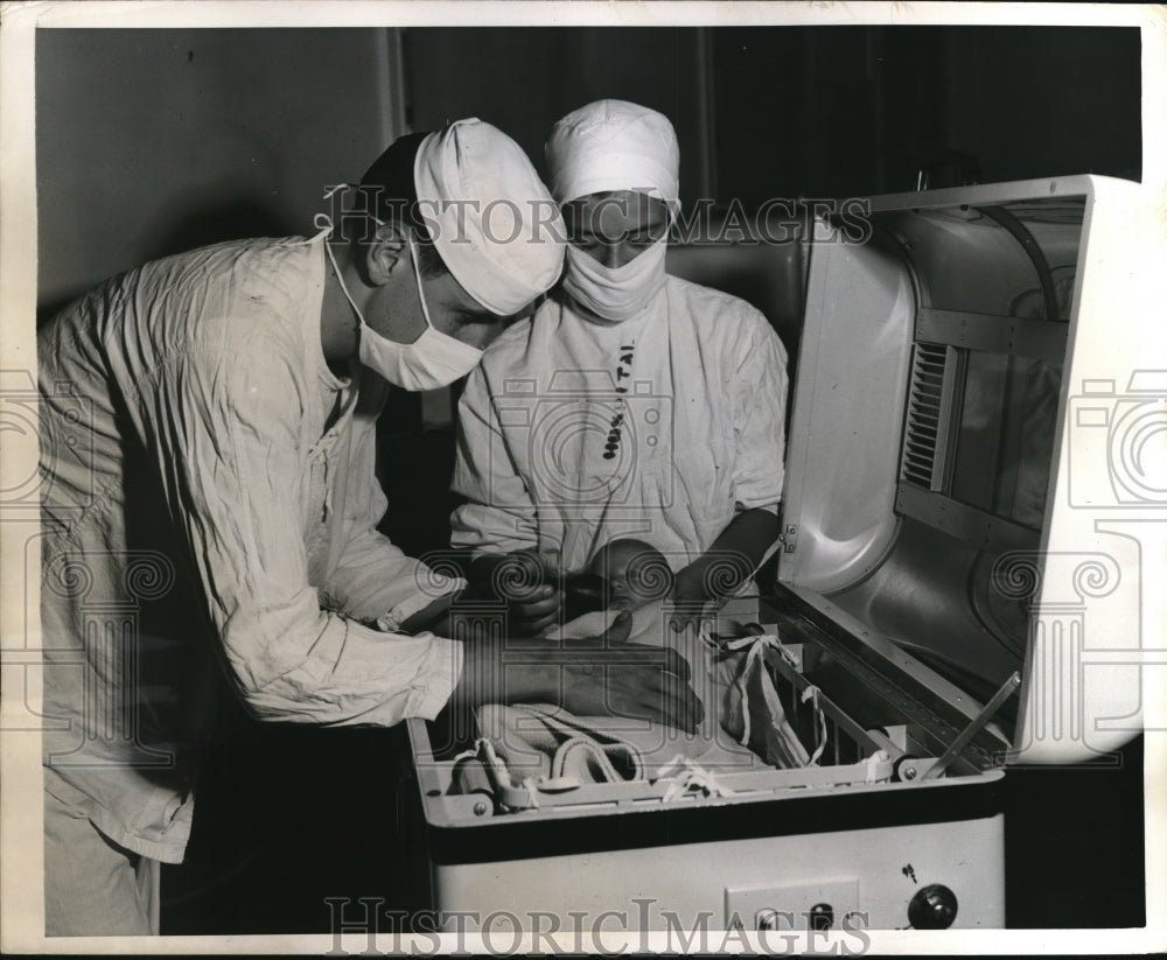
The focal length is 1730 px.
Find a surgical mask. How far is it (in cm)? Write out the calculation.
Position in the image: (417, 355)
Opposite edges: (325, 249), (459, 379)
Size in the image = √((459 - 325)² + (379 - 249)²) = 187 px
Physical size ≈ 17.5 cm
Distance = focal length · physical size / size in the image = 1730 · 17.5 / 187 = 161.9 cm
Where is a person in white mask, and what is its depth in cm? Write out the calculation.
Position in the image: (265, 504)
Opposite edges: (55, 930), (458, 125)
Size in the image = √((458 - 55)² + (930 - 125)²) = 900 px
Physical size ≈ 82.7 cm
Distance = focal length · physical size / size in the image = 1730 · 82.7 / 900 = 159.0 cm
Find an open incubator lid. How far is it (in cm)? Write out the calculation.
Position in the image: (989, 447)
Opposite edges: (956, 190), (1031, 759)
Size in the image = √((1031 - 956)² + (759 - 190)²) = 574 px
Physical size ≈ 52.2 cm
Distance = focal length · physical size / size in the image = 1730 · 52.2 / 574 = 157.3 cm
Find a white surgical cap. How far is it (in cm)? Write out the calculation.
Position in the image: (488, 214)
Opposite edges: (446, 127), (530, 300)
Size in the image = √((530 - 446)² + (300 - 127)²) = 192 px
Physical size ≈ 17.7 cm
Distance = focal length · physical size / size in the image = 1730 · 17.7 / 192 = 159.5 cm
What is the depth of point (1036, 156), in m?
1.72
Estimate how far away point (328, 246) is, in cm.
158.9
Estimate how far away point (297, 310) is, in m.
1.54
